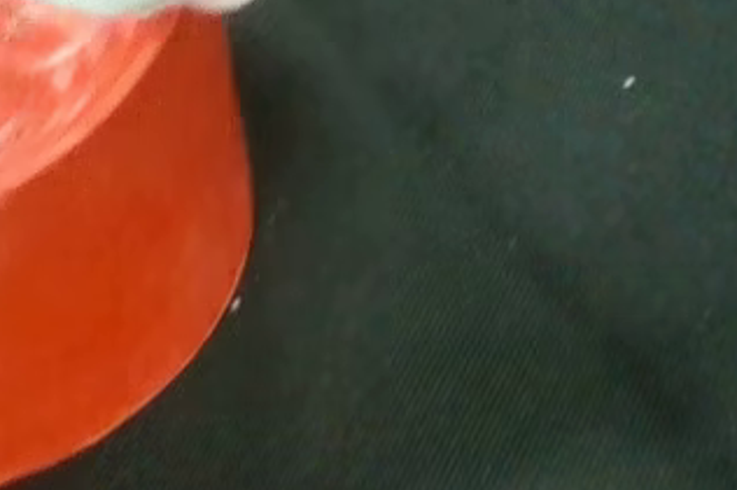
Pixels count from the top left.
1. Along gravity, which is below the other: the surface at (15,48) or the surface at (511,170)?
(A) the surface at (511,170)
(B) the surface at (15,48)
A
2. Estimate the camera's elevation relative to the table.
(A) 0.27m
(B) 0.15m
B
